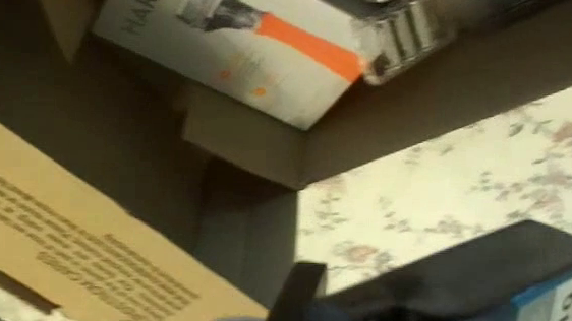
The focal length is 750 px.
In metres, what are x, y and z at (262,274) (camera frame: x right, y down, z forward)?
(-0.018, 0.084, 0.545)

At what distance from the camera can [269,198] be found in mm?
603

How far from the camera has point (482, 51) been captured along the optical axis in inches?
21.09

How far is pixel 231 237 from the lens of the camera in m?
0.598

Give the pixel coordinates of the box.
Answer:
[483, 279]

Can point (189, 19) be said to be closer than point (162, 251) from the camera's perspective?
No

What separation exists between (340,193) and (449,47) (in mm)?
197

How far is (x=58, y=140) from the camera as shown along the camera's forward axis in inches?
20.48

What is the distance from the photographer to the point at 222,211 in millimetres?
623

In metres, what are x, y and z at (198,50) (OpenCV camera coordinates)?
(-0.066, -0.082, 0.559)

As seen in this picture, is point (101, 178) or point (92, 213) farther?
point (101, 178)

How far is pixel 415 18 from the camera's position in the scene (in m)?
0.538

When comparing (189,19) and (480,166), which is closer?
(189,19)

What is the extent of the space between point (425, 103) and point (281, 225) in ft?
0.449

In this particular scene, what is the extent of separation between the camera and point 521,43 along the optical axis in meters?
0.521

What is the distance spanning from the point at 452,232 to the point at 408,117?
22.6cm

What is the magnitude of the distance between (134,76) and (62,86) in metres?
0.082

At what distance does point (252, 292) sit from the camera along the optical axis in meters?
0.539
